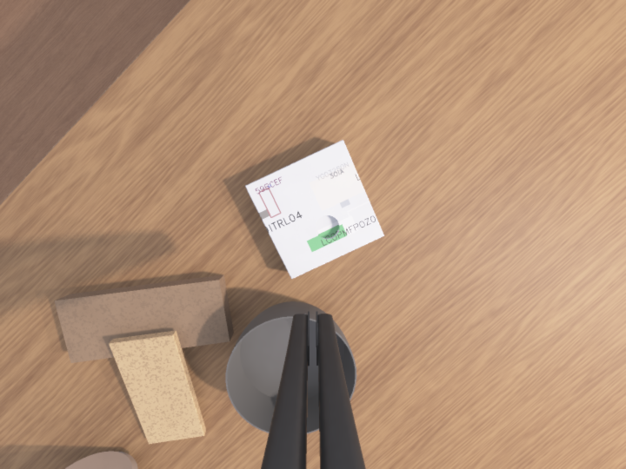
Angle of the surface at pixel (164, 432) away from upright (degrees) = 81
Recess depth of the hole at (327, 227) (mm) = 5
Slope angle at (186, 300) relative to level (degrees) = 0
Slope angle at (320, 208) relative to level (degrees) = 0
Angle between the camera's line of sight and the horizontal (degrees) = 81
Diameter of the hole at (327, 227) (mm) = 18
